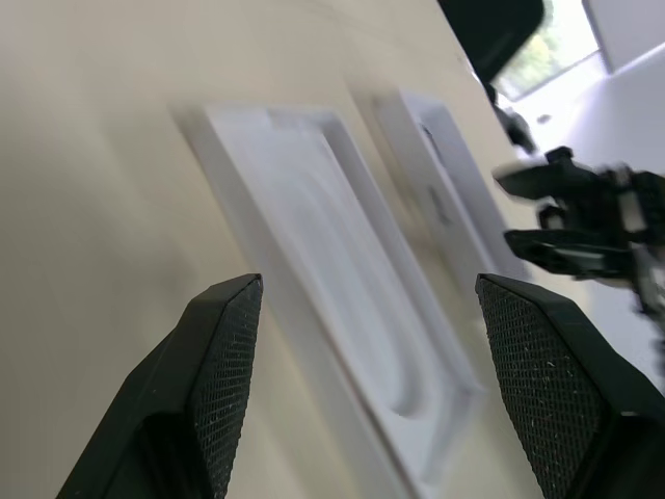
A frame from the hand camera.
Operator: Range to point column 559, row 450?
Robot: Roughly 6.7 cm.
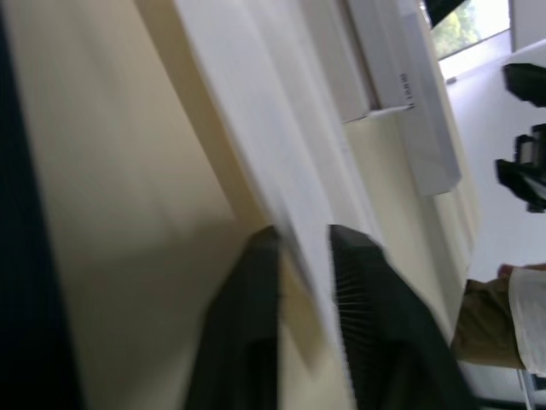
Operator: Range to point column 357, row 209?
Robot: Roughly 18.0 cm.
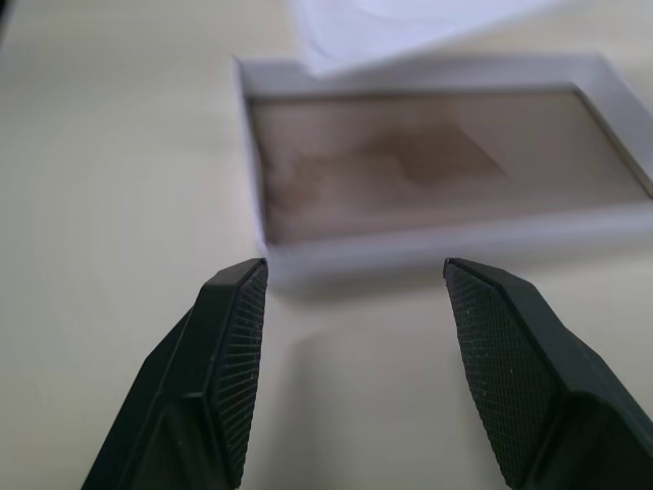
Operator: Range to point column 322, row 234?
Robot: Roughly 15.2 cm.
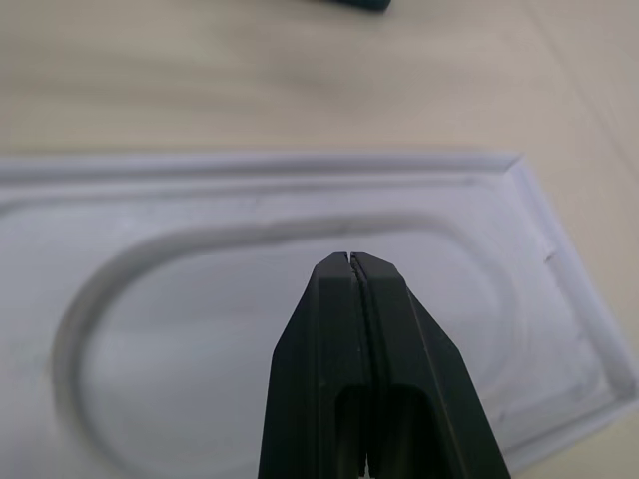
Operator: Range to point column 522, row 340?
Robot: Roughly 13.3 cm.
